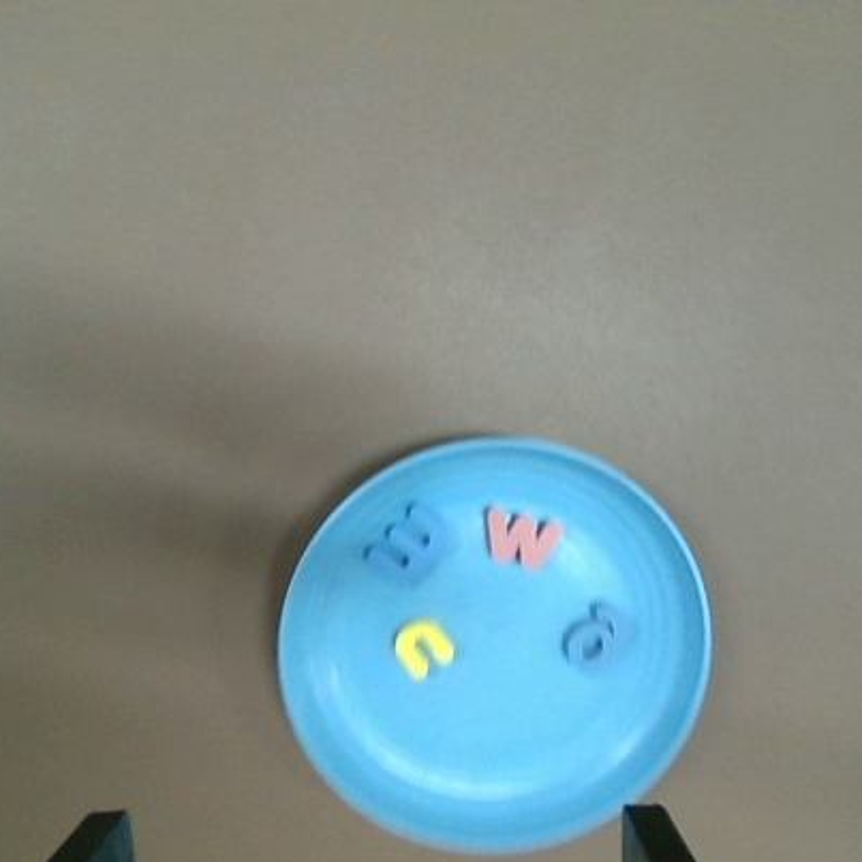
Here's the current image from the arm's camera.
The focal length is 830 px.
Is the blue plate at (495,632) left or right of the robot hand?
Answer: right
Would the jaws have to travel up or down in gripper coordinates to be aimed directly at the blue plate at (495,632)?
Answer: down
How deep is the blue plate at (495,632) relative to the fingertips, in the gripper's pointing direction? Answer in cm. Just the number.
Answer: 22.5
